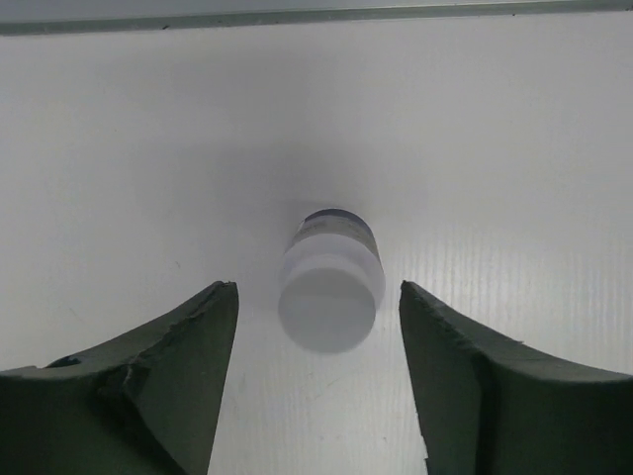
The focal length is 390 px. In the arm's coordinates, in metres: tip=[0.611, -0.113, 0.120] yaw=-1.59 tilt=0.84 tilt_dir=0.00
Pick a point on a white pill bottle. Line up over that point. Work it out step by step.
White pill bottle: at (332, 274)
Where the gripper would land: (317, 286)
Offset right in the picture ≈ 0.006 m
Offset up in the picture ≈ 0.005 m
Picture right, in the arm's axes = (cos(yaw), sin(yaw)) = (cos(-1.59), sin(-1.59)) = (-0.019, -1.000)
Picture up, in the arm's axes = (-sin(yaw), cos(yaw)) = (1.000, -0.019)
Move = offset right · picture right + offset up · picture up = 0.006 · (-0.019, -1.000) + 0.005 · (1.000, -0.019) = (0.005, -0.006) m
Target = tip + move = (0.611, -0.113) + (0.005, -0.006) = (0.616, -0.119) m
Length of the move = √(0.005² + (-0.006)²) = 0.008 m
Lined up already (within 0.02 m)? 0.008 < 0.02, so yes
